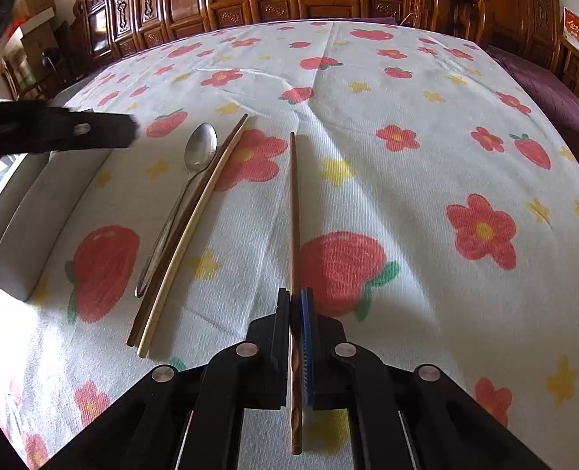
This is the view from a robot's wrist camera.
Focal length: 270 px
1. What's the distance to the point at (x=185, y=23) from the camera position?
About 38.0 in
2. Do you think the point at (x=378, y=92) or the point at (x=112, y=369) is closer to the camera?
The point at (x=112, y=369)
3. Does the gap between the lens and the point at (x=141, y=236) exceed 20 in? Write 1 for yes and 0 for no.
0
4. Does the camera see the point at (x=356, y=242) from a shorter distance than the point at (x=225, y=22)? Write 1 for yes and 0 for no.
1
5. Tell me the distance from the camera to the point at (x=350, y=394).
About 2.6 in
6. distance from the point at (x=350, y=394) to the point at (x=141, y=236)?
About 6.5 in
